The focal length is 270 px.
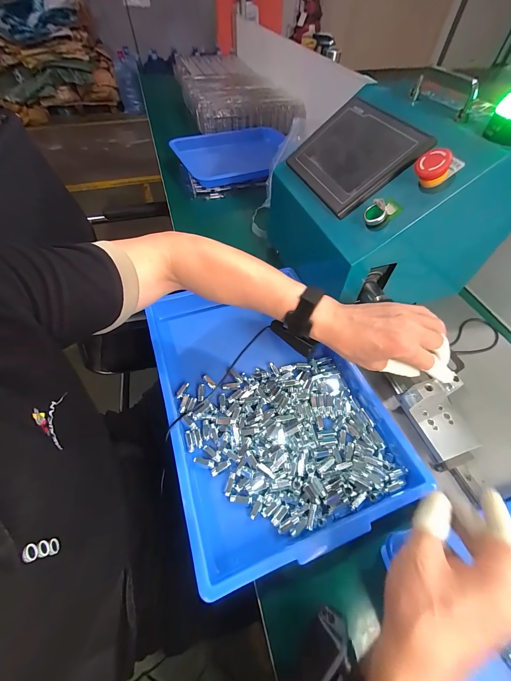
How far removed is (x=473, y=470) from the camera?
353 millimetres

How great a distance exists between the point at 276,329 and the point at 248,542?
0.27m

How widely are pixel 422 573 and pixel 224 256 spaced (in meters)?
0.35

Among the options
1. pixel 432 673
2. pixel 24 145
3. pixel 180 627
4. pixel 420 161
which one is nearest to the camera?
pixel 432 673

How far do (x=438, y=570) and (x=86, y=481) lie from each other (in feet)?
1.17

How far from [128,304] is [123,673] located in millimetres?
474

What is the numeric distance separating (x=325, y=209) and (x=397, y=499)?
41.0 cm

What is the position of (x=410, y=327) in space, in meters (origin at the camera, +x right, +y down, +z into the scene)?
(0.173, -0.015, 0.306)

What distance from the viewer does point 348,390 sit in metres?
0.43

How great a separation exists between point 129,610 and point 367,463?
36.3 centimetres

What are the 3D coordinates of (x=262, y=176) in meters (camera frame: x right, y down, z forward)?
(0.021, -0.476, 0.797)

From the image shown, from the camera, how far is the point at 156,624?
0.39m

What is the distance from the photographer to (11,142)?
0.65 metres

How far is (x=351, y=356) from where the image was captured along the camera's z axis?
0.33m

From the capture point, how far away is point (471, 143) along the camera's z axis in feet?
1.13

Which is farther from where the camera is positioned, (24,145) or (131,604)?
(24,145)

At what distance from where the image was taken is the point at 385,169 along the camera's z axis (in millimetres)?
386

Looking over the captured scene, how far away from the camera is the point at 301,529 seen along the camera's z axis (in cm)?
32.6

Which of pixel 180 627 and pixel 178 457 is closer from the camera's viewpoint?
pixel 178 457

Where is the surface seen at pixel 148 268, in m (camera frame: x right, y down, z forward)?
(-0.127, -0.085, 0.325)

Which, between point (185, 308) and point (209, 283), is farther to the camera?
point (185, 308)

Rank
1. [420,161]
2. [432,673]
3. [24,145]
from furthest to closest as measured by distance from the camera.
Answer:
[24,145] > [420,161] > [432,673]

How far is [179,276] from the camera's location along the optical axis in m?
0.36
